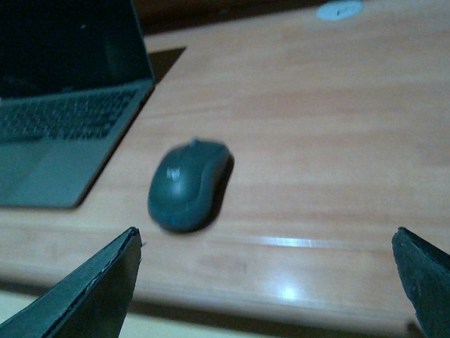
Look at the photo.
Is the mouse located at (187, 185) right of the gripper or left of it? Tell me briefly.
Left for the mouse located at (187, 185).

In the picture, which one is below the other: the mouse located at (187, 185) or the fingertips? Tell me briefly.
The fingertips appear below the mouse located at (187, 185) in the picture.

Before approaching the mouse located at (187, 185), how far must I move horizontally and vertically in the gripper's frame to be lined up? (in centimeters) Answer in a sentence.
You'd move 4.7 cm left and 5.9 cm down.

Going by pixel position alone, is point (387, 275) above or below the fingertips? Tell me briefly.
Point (387, 275) appears below the fingertips in the image.

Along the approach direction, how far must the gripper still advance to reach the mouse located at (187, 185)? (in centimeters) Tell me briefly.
Approximately 12.4 cm.

